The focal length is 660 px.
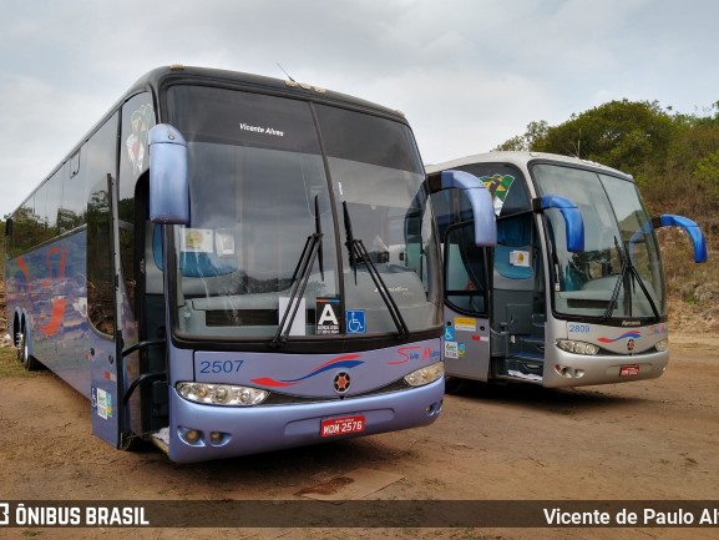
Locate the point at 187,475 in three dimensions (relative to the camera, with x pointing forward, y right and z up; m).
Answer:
(5.66, -1.47, -1.75)

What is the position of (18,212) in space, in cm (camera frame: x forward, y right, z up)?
(1291, -664, 112)

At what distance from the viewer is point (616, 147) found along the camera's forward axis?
31.0 meters

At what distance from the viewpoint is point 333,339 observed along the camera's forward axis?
5125mm

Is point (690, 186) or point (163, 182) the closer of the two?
point (163, 182)

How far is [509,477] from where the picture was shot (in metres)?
5.61

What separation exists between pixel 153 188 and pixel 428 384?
2.84m

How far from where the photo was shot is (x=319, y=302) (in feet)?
16.8

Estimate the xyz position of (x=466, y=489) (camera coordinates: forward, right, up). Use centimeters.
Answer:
(525, 85, -173)

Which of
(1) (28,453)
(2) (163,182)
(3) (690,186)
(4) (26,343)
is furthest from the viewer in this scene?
(3) (690,186)

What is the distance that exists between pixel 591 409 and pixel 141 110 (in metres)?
6.75

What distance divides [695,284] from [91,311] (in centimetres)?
1929

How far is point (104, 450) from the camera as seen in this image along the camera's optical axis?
21.4ft

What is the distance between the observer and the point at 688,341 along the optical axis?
1693 cm

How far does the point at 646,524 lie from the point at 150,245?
430 centimetres

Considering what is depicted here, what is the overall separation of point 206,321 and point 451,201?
571 cm

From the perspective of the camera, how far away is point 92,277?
6505mm

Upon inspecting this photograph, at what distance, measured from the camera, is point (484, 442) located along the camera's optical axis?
6.89m

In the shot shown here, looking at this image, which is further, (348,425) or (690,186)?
(690,186)

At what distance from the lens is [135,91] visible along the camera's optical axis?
5.72m

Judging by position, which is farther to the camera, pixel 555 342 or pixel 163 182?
pixel 555 342

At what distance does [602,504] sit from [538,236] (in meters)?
4.33

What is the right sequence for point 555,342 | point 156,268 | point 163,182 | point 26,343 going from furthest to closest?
1. point 26,343
2. point 555,342
3. point 156,268
4. point 163,182
